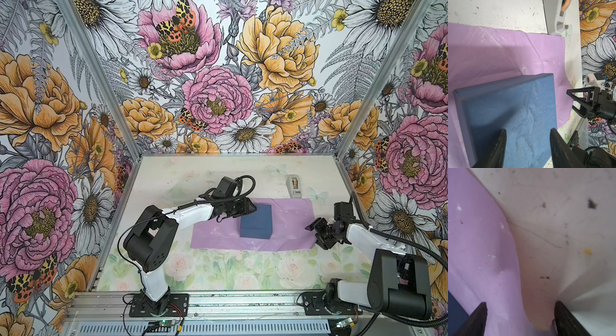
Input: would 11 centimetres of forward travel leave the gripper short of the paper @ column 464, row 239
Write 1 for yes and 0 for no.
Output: 0
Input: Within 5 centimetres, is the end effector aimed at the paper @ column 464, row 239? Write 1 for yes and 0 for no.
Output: 0
